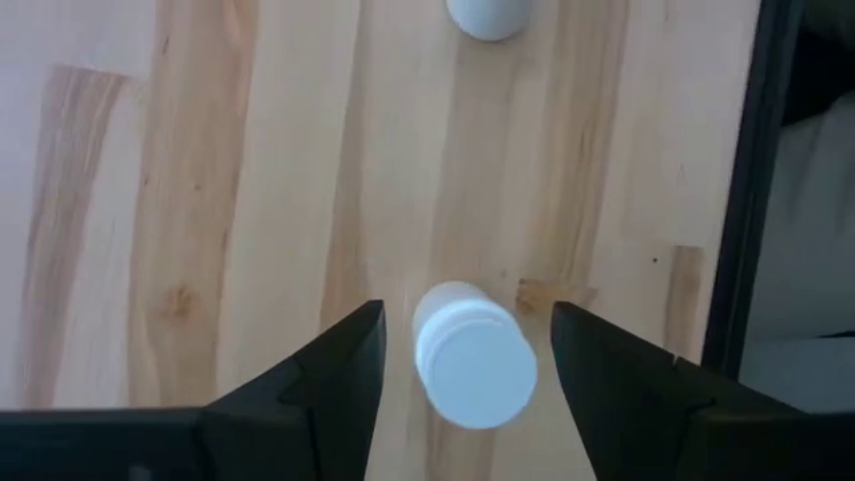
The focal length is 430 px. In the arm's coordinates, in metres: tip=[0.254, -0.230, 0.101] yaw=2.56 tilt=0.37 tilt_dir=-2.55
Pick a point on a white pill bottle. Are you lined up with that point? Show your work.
White pill bottle: pixel (476, 361)
Going straight down, the gripper lands at: (431, 288)
Error right in the image: about 0.008 m
Error up in the image: about -0.018 m
Image right, in the arm's axes = (cos(yaw), sin(yaw)) = (cos(2.56), sin(2.56)) = (-0.836, 0.549)
Image up, in the arm's axes = (-sin(yaw), cos(yaw)) = (-0.549, -0.836)
Move = error right * image right + error up * image up = 0.008 * (-0.836, 0.549) + (-0.018) * (-0.549, -0.836) = (0.003, 0.019) m
Target = tip + move = (0.254, -0.230) + (0.003, 0.019) = (0.257, -0.211) m
Length of the move = sqrt(0.003^2 + 0.019^2) = 0.019 m
Lined up (within 0.02 m)? 0.019 < 0.02, so yes
